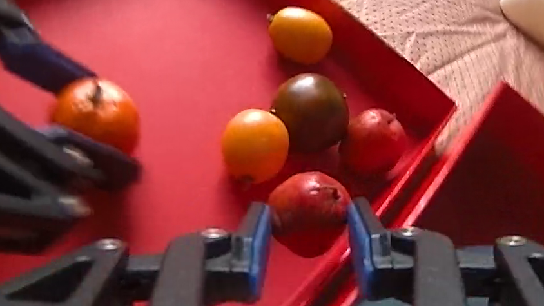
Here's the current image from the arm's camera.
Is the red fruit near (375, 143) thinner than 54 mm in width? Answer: yes
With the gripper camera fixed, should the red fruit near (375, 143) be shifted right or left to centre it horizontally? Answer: left
